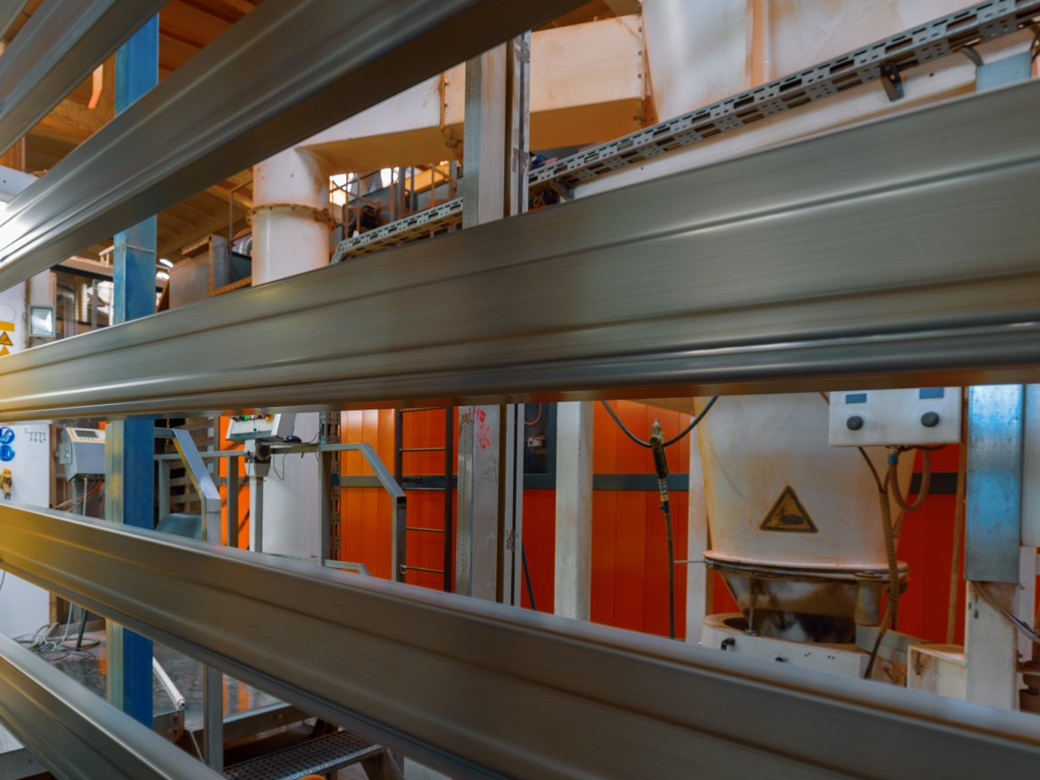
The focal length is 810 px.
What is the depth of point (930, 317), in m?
0.85
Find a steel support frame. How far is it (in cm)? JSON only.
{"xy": [136, 466], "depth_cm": 321.3}
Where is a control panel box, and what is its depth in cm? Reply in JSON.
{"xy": [895, 417], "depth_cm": 229.8}
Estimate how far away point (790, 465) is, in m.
2.77
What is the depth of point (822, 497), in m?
2.74
